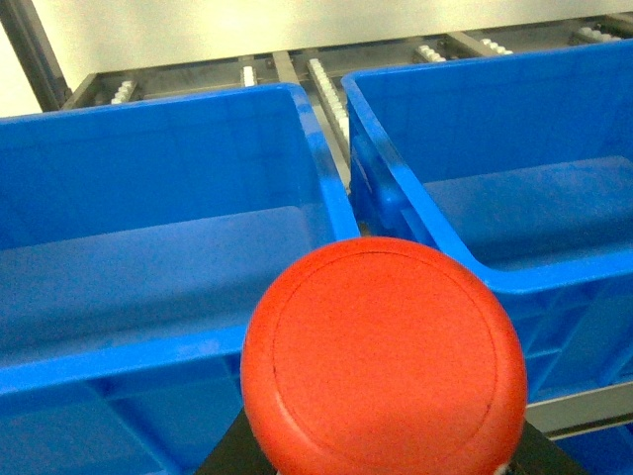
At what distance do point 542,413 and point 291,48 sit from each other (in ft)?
3.163

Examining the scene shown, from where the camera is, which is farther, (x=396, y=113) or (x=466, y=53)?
(x=466, y=53)

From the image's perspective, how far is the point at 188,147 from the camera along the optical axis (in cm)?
43.8

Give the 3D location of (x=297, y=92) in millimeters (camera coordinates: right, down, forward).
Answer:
(-27, -153, 402)

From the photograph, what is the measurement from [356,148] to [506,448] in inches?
13.66

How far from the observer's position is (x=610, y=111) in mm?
514

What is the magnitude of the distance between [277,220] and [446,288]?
43.3 centimetres

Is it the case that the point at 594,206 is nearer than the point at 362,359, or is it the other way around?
the point at 362,359

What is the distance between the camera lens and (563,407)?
0.311m

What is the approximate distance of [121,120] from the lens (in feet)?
1.338

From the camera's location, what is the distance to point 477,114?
478 millimetres

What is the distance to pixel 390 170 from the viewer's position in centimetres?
28.6

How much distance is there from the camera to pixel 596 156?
0.562m

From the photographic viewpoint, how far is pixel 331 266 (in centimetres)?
7.0

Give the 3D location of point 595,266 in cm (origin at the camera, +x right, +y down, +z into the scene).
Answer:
(14.1, 1.2, 20.4)

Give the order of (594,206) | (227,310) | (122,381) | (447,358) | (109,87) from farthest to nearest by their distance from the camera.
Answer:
(109,87), (594,206), (227,310), (122,381), (447,358)

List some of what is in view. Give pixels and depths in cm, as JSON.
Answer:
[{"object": "round red plastic push-button cap", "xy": [384, 358], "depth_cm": 6.6}]

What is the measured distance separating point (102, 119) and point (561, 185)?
0.557 meters
